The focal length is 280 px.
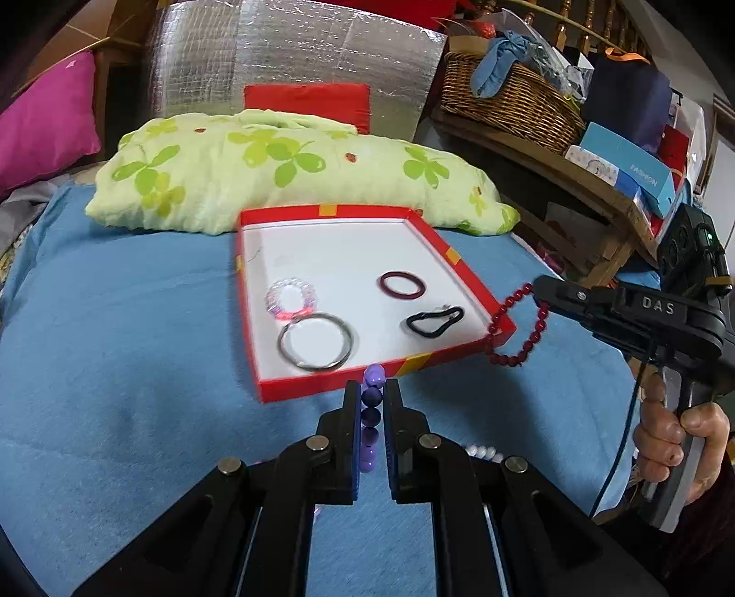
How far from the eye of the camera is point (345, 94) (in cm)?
70.9

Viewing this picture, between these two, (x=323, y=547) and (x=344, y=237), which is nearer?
(x=323, y=547)

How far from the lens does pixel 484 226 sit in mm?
513

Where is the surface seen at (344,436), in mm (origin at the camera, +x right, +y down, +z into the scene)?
(-7, 37, 81)

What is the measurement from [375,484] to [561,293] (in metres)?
0.183

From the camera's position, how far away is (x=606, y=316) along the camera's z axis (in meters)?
0.141

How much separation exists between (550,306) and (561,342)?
23.2 cm

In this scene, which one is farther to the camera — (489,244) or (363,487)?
(489,244)

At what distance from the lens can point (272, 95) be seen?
0.643 meters

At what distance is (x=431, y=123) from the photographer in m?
0.920

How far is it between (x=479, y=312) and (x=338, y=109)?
79.6 centimetres

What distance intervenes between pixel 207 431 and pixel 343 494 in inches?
6.08

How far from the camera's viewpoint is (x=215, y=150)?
0.305 metres

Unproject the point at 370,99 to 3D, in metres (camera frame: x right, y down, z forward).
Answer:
(0.013, -0.752, 0.775)

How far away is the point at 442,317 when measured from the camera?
30.2 cm

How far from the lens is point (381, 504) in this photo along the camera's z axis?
0.521 feet

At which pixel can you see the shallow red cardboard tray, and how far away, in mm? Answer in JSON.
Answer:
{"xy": [455, 260], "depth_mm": 361}

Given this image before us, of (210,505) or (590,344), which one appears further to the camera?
(590,344)
